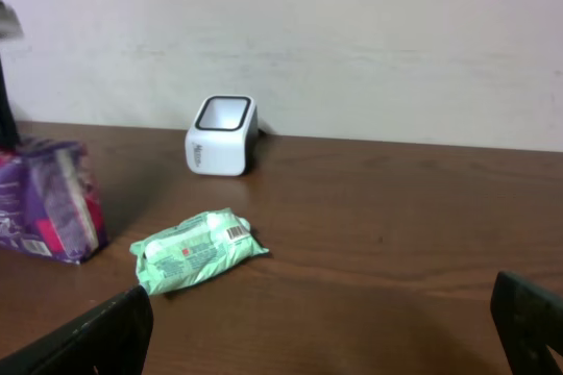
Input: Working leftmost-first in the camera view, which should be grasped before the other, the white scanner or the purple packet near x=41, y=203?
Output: the purple packet
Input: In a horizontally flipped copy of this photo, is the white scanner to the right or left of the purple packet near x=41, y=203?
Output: left
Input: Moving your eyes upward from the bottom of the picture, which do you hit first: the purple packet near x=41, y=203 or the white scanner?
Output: the purple packet
